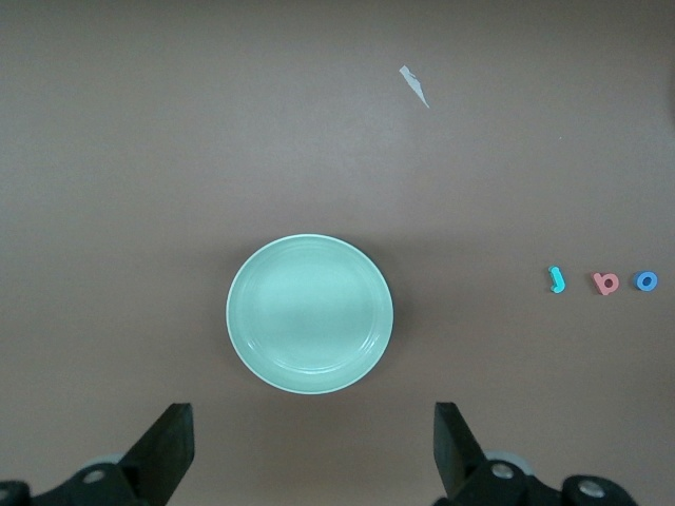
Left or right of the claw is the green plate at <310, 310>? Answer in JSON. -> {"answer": "left"}
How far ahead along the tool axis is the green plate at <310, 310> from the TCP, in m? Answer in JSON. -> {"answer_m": 0.339}
